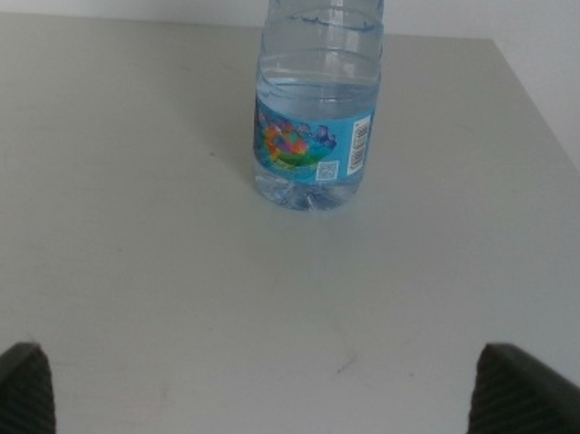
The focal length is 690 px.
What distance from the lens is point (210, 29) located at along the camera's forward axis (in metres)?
0.601

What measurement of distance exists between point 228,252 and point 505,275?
141 millimetres

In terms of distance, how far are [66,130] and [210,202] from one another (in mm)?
123

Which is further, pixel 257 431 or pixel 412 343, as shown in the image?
pixel 412 343

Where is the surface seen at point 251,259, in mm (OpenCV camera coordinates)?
(-20, 22, 357)

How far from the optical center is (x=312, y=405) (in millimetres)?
286

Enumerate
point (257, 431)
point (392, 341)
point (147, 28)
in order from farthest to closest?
point (147, 28) → point (392, 341) → point (257, 431)

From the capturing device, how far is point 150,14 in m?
0.606

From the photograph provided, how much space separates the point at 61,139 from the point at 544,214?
0.295m

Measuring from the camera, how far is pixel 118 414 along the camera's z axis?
272mm

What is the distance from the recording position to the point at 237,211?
1.274ft

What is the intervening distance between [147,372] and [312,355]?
2.85 inches

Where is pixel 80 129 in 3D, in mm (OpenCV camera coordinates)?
(-138, -58, 445)

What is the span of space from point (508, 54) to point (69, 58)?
377 mm

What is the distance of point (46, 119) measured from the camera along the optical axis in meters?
0.453

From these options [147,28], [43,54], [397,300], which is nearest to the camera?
[397,300]

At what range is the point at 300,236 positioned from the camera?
0.376m

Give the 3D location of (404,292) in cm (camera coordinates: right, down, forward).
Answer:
(5.6, 3.7, 34.8)

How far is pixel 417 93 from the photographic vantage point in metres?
0.529

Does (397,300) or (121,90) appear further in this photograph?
(121,90)

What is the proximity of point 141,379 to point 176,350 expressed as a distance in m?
0.021

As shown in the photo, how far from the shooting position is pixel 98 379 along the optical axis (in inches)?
11.22

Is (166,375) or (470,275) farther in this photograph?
(470,275)
